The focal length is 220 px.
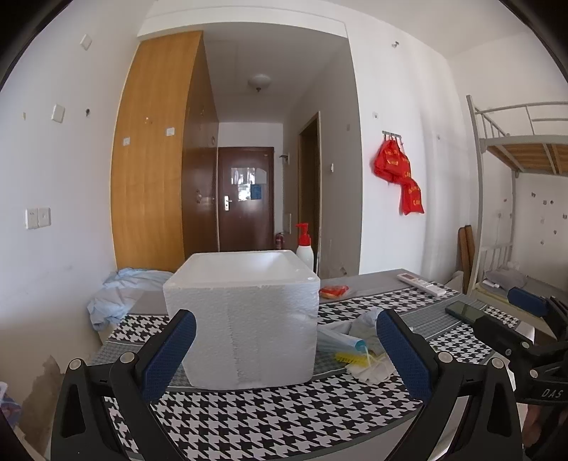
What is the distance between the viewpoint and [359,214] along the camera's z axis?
1551 mm

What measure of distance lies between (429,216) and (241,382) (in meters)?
2.036

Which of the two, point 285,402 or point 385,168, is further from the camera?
point 385,168

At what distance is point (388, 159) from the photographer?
4.482 feet

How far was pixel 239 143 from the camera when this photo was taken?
143.24 inches

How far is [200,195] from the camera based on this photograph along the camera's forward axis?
209.2 cm

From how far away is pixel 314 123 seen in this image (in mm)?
2251

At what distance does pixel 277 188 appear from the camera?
3.948 metres

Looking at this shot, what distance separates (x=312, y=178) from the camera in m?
2.848

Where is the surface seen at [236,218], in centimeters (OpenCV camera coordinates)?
(-88.4, -50.8, 388.7)

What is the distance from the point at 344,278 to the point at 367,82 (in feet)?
5.395

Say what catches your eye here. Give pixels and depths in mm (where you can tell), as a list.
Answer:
- houndstooth table (269, 422): 199 mm
- white foam box (245, 315): 228 mm
- bunk bed (513, 140)

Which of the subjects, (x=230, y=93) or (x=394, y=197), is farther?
(x=230, y=93)

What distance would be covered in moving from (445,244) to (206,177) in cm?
277.5

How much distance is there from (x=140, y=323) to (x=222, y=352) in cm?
30.1

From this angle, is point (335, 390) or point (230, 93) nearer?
point (335, 390)

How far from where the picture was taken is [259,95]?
8.355 ft

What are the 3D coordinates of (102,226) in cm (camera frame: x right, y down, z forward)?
(-124.1, -13.9, 108.6)
